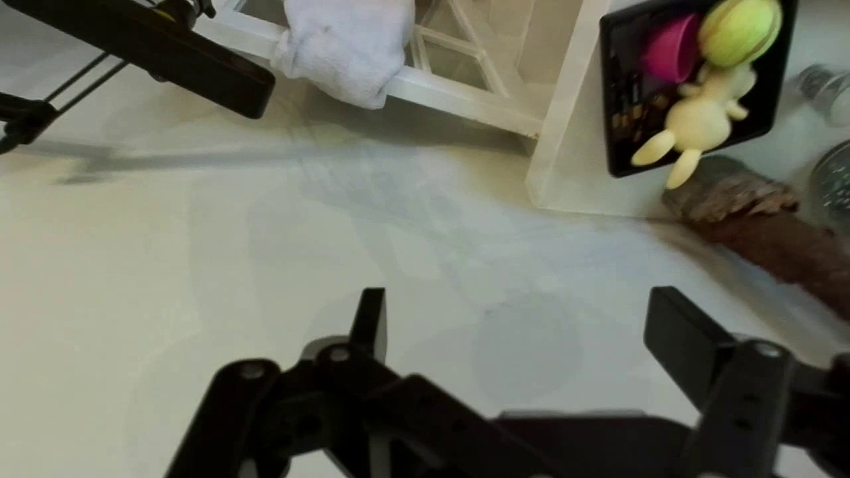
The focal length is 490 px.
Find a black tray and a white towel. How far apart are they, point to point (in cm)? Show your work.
Black tray: pixel (627, 25), depth ≈ 46.0 cm
White towel: pixel (346, 37), depth ≈ 57.2 cm
Gap across the image ≈ 28.5 cm
Depth gap = 57.2 - 46.0 = 11.2 cm
Straight-line distance = √(gap across the image² + depth gap²) = √(28.5² + 11.2²) = 30.6 cm
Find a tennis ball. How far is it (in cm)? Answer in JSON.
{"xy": [742, 24], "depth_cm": 40.9}
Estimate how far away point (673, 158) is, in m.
0.524
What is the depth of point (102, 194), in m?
0.515
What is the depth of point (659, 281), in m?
0.541
